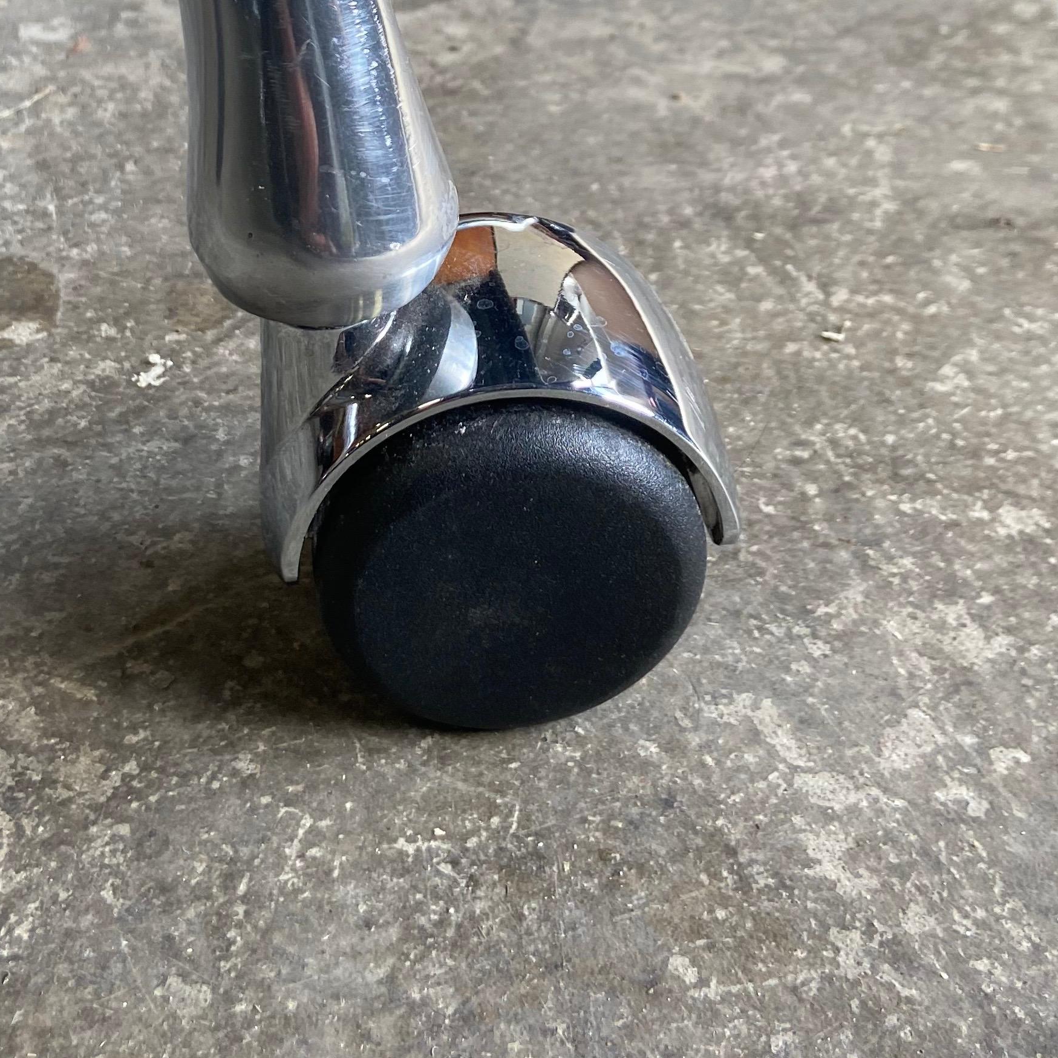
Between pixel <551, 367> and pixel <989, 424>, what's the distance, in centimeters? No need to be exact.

11 centimeters

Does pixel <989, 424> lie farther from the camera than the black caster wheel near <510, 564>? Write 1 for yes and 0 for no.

1

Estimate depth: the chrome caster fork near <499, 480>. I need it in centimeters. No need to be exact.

34 centimeters

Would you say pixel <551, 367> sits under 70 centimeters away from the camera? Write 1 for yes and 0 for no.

1

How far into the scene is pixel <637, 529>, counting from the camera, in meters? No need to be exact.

0.35 meters

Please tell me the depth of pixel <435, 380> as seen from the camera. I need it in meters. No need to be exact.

0.34 meters

